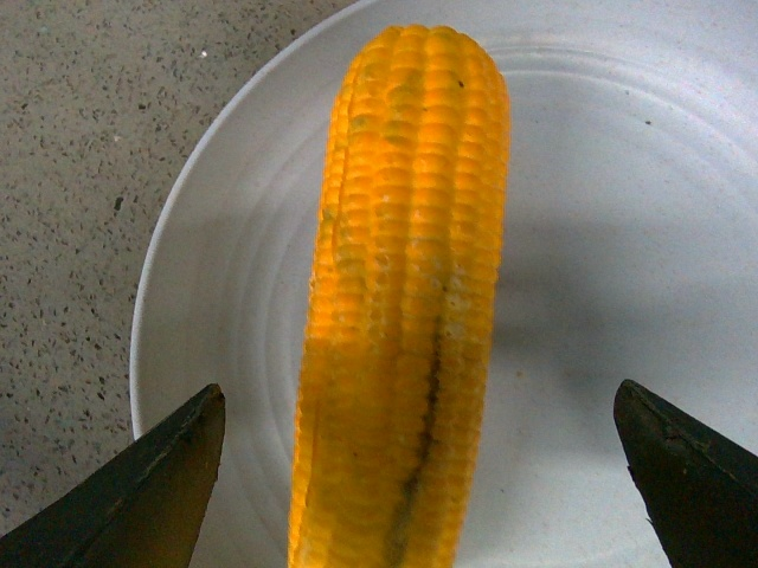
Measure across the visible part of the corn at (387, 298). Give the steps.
Physical size: about 4.4 cm
Opposite edges: (310, 290), (493, 311)
Size in pixels = sqrt((493 - 310)^2 + (311 - 290)^2) = 184 px
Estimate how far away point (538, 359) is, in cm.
14.1
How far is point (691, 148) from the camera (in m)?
0.143
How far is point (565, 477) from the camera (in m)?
0.135
